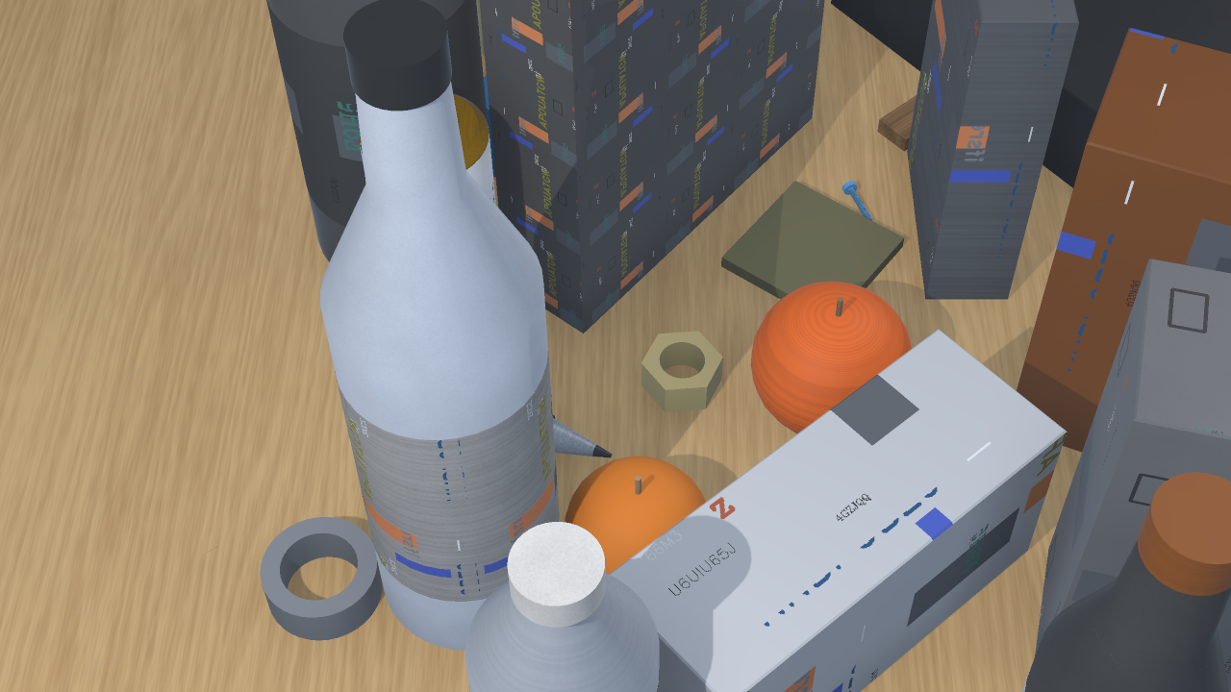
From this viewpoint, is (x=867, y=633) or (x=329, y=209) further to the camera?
(x=329, y=209)

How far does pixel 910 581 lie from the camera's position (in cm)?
66.3

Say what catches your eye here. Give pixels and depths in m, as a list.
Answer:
- bolt (851, 190): 0.873 m

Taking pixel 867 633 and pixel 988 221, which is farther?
pixel 988 221

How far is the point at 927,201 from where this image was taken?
82.9 cm

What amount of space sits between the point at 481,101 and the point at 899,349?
0.712ft

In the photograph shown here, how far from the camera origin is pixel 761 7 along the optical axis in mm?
797

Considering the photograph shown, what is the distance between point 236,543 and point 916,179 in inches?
14.49

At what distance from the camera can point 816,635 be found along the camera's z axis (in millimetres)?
627

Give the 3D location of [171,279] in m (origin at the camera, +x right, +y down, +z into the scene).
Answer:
(-0.213, -0.032, 0.848)

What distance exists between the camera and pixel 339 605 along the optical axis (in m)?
0.71

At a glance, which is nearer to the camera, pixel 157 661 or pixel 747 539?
pixel 747 539

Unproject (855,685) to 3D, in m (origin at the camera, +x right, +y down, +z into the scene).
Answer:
(0.095, 0.135, 0.700)

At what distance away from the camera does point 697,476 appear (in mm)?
775

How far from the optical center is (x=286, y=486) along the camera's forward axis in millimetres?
774

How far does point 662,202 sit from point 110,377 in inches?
10.50

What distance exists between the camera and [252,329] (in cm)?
82.9

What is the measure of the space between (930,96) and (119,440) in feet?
1.32
